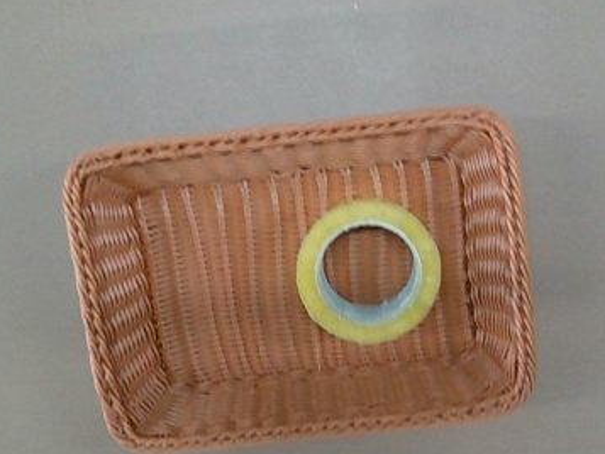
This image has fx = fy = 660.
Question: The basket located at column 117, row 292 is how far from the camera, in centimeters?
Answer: That's 51.9 centimeters.

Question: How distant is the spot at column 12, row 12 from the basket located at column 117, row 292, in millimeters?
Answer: approx 242 millimeters

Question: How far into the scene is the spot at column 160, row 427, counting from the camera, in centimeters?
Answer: About 52.7 centimeters.

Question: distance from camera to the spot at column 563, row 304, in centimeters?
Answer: That's 55.3 centimeters.

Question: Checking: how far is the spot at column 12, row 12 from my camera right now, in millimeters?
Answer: The camera is 546 millimeters from the spot at column 12, row 12.

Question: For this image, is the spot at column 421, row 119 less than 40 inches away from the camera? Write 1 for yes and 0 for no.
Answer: 1

